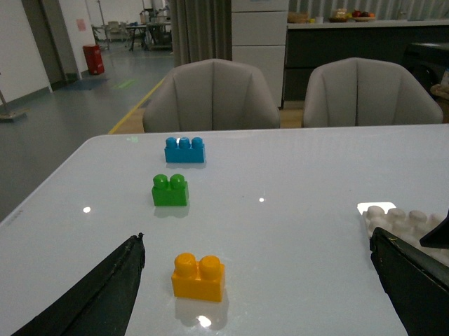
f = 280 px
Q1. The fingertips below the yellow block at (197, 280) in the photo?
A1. No.

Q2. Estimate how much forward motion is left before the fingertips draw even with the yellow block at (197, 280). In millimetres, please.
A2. 158 mm.

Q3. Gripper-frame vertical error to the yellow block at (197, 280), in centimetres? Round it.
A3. 22 cm down.

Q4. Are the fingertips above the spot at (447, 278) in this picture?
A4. Yes.

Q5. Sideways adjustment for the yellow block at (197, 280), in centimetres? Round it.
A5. 4 cm left.

